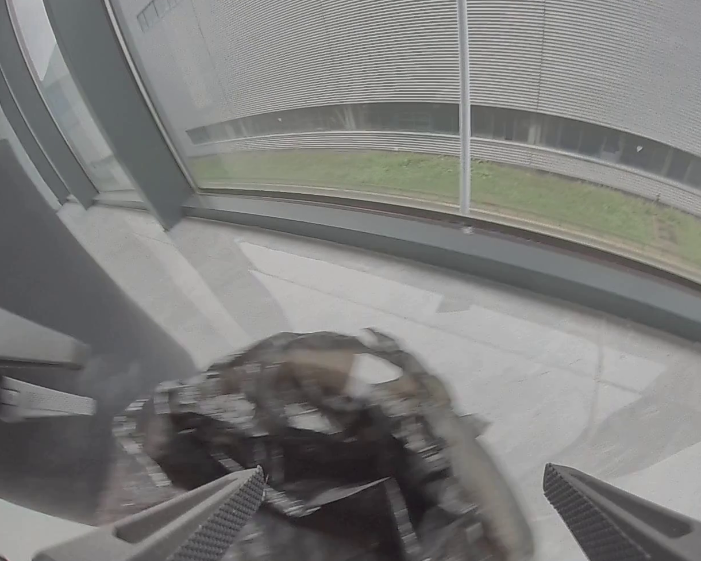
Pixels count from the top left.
pixel (x=336, y=211) depth estimate: 63 cm
pixel (x=594, y=391) depth value: 29 cm
pixel (x=552, y=229) depth from viewpoint: 44 cm
pixel (x=281, y=234) camera distance: 70 cm
pixel (x=318, y=272) camera depth: 58 cm
closer to viewer pixel (x=381, y=315) vs pixel (x=260, y=202): pixel (x=381, y=315)
